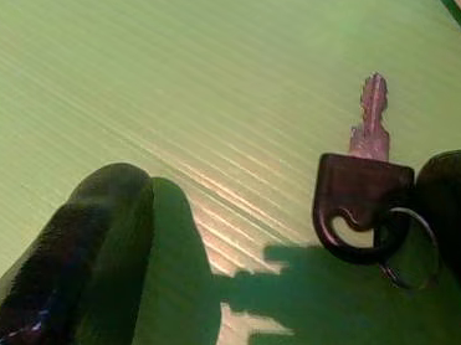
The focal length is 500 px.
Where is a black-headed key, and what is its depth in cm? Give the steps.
Location: (357, 189)
Opposite edges: (319, 162), (414, 174)
Span in the image = sqrt((414 - 319)^2 + (174 - 162)^2) = 96 px
Actual span ≈ 2.0 cm
Depth = focal length * actual span / span in the image = 500 * 2.0 / 96 = 10.4 cm
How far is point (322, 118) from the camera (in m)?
0.113
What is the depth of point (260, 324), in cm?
10.2
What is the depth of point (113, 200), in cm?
8.4
